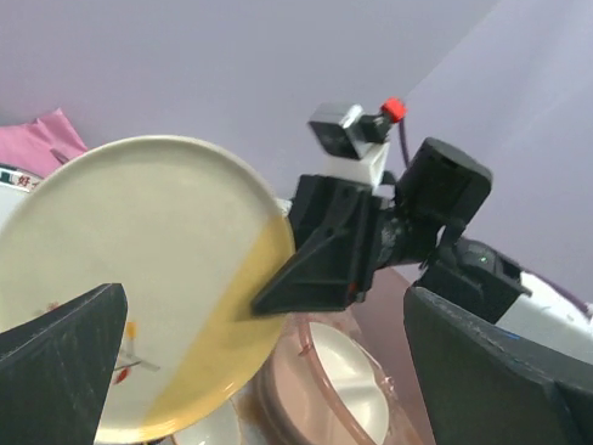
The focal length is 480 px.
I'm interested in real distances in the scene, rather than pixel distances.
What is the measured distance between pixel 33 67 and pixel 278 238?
0.524 metres

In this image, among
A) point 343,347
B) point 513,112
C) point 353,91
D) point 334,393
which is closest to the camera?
point 334,393

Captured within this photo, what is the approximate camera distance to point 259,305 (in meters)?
0.340

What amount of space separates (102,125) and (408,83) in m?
0.633

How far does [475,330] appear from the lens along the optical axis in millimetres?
105

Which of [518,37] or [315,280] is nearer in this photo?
[315,280]

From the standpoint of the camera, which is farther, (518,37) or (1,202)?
(518,37)

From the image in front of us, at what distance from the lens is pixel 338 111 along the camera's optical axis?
0.378 metres

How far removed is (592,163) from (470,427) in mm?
846

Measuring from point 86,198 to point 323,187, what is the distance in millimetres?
184

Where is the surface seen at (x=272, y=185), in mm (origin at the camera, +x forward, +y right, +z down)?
(1099, -56, -84)

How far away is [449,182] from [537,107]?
0.583m

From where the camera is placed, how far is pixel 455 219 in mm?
421

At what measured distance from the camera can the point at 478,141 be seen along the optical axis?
36.90 inches

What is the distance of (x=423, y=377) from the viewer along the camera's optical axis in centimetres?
13.3

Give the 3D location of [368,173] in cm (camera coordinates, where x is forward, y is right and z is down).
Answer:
(38.1, 5.6, -3.8)

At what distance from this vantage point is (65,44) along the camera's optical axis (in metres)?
0.652

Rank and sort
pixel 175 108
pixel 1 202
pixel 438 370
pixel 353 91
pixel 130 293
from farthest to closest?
pixel 353 91, pixel 175 108, pixel 1 202, pixel 130 293, pixel 438 370

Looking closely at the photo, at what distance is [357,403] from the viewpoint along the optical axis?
0.684 metres

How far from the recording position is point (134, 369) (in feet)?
1.061

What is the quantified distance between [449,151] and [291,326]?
1.126 ft

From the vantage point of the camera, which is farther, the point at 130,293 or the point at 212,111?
the point at 212,111

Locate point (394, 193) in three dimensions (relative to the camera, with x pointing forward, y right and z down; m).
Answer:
(0.433, 0.087, -0.025)
